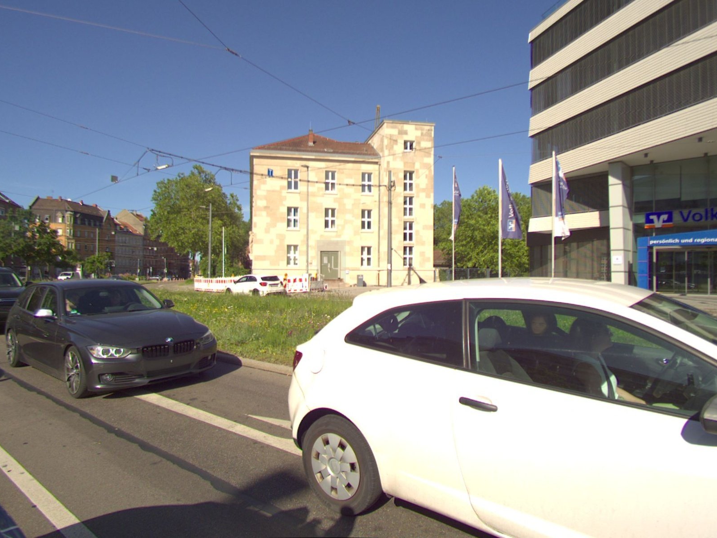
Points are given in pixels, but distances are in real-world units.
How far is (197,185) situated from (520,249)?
155 feet

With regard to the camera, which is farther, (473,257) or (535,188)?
(473,257)

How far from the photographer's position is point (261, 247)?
41.0m

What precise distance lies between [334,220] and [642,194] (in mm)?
24171

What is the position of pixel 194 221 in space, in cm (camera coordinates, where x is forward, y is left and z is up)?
(6581, 2481, 691)

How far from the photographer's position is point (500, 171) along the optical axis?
23.6m

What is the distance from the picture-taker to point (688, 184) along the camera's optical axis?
29.1 metres

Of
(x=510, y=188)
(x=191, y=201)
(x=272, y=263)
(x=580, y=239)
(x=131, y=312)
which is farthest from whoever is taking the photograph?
(x=191, y=201)

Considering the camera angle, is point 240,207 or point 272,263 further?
point 240,207

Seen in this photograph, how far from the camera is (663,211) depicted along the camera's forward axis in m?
29.6

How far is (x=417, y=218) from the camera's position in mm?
43214

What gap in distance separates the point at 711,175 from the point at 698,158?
1.28 metres

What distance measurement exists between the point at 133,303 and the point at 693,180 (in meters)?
33.1

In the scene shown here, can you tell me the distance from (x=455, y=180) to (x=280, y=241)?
2090 centimetres

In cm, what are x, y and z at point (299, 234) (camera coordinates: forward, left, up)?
(4194, 567, 315)

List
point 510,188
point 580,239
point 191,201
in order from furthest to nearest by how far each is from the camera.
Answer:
point 191,201, point 580,239, point 510,188

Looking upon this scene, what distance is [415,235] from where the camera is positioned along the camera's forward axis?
43.2 meters

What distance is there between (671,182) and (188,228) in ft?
173

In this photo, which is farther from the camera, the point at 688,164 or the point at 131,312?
the point at 688,164

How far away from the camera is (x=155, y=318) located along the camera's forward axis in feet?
18.7

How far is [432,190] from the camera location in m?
43.7

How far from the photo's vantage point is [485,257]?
6617 centimetres

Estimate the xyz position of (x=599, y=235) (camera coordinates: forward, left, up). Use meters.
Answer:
(33.02, -17.00, 2.30)
